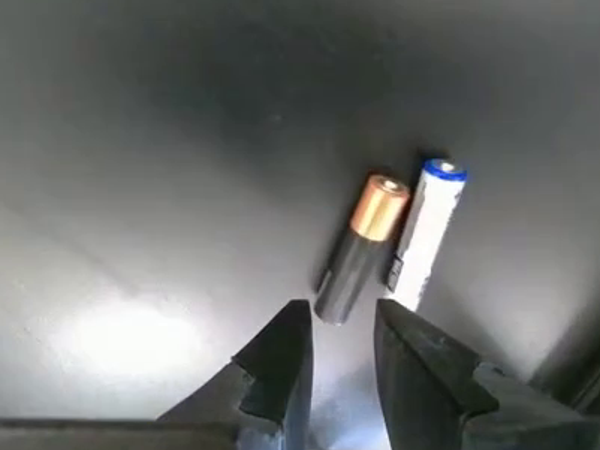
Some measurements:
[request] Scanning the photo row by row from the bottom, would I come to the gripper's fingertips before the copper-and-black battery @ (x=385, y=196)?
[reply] Yes.
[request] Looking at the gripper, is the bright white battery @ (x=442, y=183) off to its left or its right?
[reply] Relative to my fingers, the bright white battery @ (x=442, y=183) is on my right.
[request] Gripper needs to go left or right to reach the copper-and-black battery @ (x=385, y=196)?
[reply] Measured against the claw, the copper-and-black battery @ (x=385, y=196) lies right.
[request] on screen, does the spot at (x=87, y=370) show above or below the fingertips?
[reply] The spot at (x=87, y=370) appears below the fingertips in the picture.
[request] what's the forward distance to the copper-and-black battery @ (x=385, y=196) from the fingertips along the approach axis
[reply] The along-axis distance from the fingertips to the copper-and-black battery @ (x=385, y=196) works out to 1.2 centimetres.
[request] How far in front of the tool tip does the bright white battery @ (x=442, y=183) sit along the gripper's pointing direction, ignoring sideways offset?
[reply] The forward distance from the fingertips along the tool axis to the bright white battery @ (x=442, y=183) is 1.1 centimetres.
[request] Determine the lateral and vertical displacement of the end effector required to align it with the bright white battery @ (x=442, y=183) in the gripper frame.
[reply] To center the bright white battery @ (x=442, y=183) on the tool axis, the gripper moves 2.3 centimetres to the right and 3.0 centimetres up.
